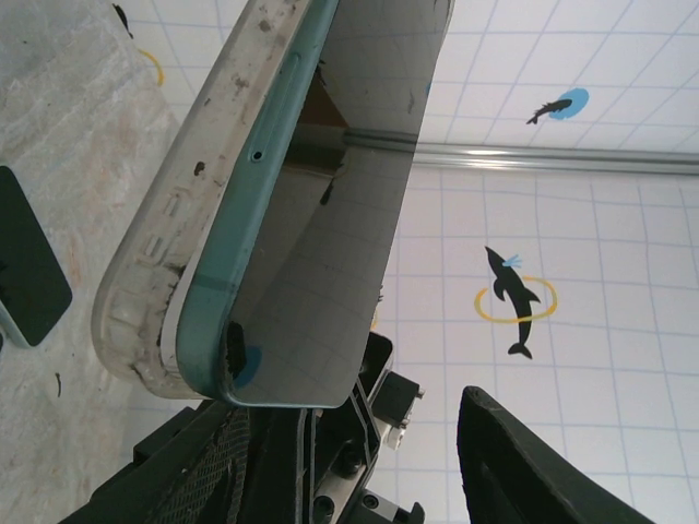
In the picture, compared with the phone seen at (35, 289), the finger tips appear lower.
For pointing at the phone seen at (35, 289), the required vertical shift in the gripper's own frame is down.
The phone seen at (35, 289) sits 38.5 cm from the gripper's fingertips.
